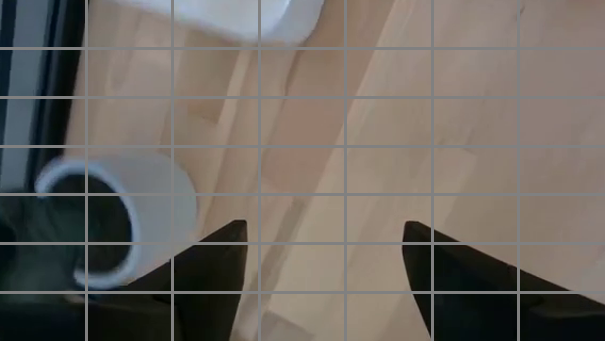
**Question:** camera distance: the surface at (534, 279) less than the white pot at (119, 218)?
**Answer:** Yes.

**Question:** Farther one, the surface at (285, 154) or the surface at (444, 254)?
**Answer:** That would be the surface at (285, 154).

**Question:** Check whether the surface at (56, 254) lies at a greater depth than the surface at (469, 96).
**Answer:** No.

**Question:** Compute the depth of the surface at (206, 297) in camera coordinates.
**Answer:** It's roughly 7.2cm from the lens.

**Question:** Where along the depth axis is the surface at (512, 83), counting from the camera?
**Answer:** I'd say 22.8cm.

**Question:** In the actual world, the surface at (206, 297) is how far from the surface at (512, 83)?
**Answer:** 23.6cm or so.

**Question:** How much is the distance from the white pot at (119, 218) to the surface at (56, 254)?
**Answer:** Just about 5.0cm.

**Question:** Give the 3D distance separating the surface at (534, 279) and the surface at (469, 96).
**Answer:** 19.3cm or so.

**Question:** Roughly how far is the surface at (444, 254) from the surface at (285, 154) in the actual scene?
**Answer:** That's roughly 20.1cm.

